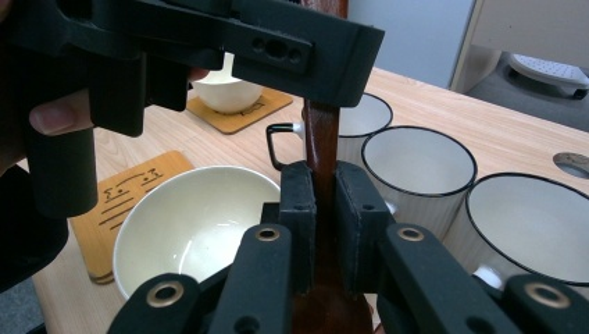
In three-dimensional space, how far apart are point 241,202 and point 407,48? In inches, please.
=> about 63.7in
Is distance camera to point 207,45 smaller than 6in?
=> yep
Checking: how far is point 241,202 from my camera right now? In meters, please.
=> about 0.258m
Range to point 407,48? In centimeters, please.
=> about 158.7cm
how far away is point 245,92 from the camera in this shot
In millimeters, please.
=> about 443mm
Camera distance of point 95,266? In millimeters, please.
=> about 281mm
